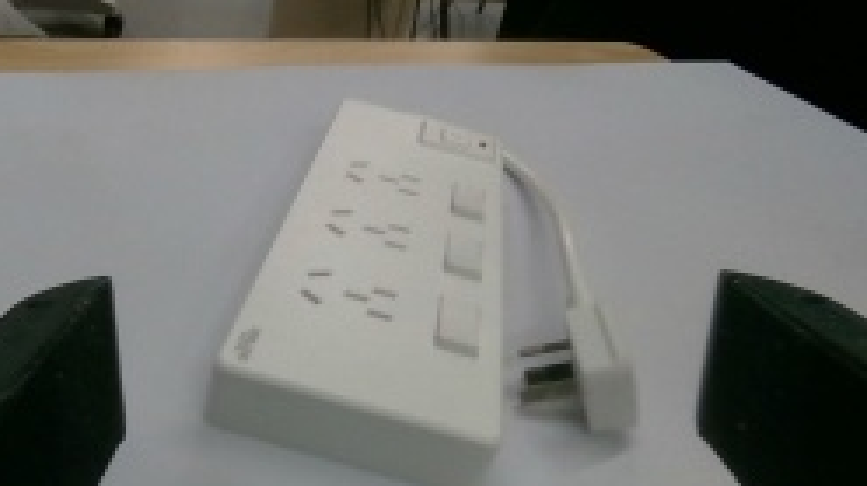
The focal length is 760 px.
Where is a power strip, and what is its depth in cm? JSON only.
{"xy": [361, 351], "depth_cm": 23.5}
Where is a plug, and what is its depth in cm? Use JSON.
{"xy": [592, 375], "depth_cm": 24.1}
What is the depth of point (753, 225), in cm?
42.5
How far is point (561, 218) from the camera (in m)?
0.335
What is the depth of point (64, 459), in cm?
8.5
